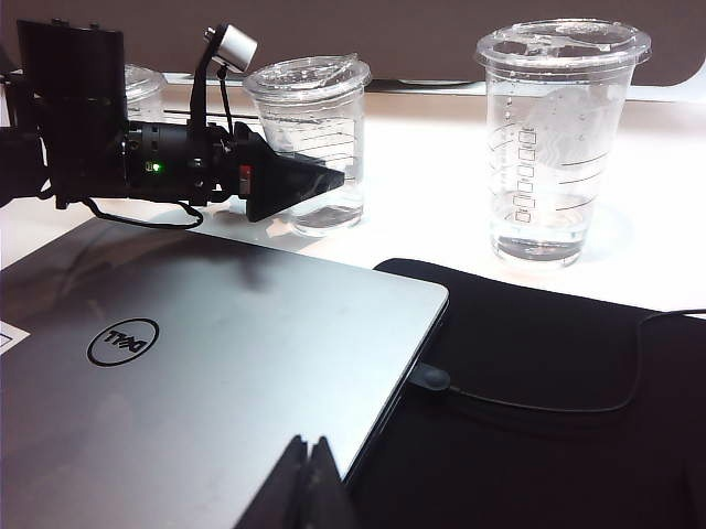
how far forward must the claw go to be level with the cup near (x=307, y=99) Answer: 291 mm more.
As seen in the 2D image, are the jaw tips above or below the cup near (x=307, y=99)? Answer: In the 2D image, the jaw tips are below the cup near (x=307, y=99).
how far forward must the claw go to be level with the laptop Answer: 147 mm more.
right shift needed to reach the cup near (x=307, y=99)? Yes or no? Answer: No
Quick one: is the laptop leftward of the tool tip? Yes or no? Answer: Yes
